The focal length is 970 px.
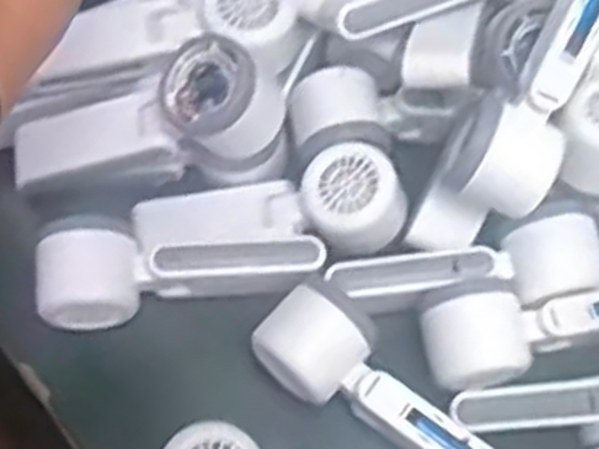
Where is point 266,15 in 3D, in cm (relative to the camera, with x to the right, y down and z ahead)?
(-1.9, -12.4, 57.7)

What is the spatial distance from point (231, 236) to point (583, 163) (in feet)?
0.695

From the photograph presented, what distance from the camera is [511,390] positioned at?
0.537m

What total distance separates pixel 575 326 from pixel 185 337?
9.04 inches

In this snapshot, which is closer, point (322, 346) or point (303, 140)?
point (322, 346)

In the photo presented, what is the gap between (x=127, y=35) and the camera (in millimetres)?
582

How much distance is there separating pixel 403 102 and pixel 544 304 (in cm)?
15.3

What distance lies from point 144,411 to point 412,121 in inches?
9.80

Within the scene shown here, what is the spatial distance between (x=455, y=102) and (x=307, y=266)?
141 millimetres

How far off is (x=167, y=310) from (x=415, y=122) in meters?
0.199

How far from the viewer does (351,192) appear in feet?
1.862

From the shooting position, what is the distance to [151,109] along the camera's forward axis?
571mm

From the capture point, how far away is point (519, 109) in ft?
1.770

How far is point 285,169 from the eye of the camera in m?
0.600

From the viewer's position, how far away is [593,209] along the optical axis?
1.909 feet

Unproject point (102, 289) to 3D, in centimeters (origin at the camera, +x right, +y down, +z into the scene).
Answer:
(-11.3, 3.8, 55.7)

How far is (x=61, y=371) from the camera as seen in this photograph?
1.907ft

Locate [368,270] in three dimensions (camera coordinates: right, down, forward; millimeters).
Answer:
(41, 28, 570)

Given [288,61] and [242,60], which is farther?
[288,61]

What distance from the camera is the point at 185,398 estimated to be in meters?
0.571
